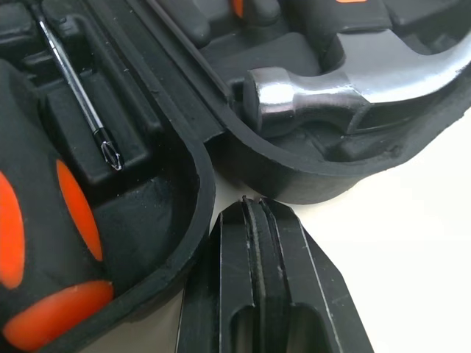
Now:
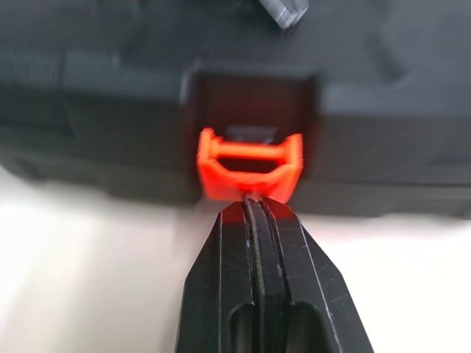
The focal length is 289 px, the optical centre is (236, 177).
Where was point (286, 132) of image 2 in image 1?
moved
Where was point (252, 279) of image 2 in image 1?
on the gripper
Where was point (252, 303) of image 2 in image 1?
on the gripper
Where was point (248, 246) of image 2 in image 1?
on the gripper
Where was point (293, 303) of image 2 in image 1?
on the gripper
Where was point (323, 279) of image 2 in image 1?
on the gripper
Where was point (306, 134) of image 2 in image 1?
moved
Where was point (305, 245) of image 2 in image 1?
on the gripper
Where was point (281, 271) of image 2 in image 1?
on the gripper
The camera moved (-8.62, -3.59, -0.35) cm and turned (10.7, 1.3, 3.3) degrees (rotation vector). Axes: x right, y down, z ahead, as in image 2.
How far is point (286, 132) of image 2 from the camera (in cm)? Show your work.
Match in image 1: it moved, so can't triangulate
Estimated depth ≈ 8.7 cm
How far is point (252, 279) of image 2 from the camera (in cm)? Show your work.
Match in image 1: it moves with the camera, so can't triangulate
Estimated depth ≈ 5.9 cm
